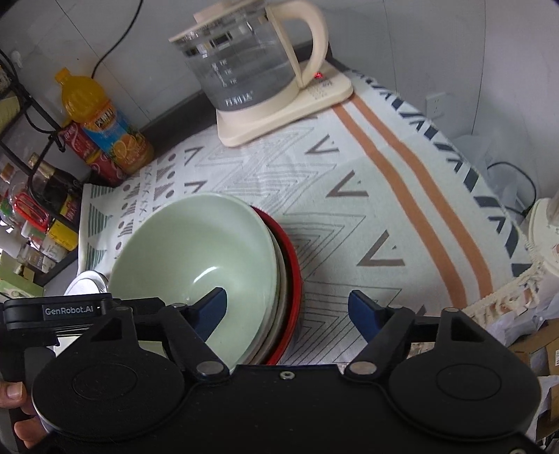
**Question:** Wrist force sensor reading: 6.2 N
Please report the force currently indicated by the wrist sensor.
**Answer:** 6.2 N

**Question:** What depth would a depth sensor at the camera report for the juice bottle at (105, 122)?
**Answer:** 354 mm

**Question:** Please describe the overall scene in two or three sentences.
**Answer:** A pale green bowl, nested with a red one, is tilted on its side near a black gripper. Beneath it lies a white cloth with dark geometric patterns and brown stripes, and a kettle stands behind it on a pale base. Several bottles and a dark rack are visible on the left.

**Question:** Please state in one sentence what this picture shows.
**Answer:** The picture shows a black robotic gripper above a work surface that holds nested bowls, a patterned cloth and a kettle.

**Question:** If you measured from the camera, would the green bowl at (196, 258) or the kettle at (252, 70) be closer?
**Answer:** the green bowl

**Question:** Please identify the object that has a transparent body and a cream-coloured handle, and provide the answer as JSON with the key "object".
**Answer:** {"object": "kettle"}

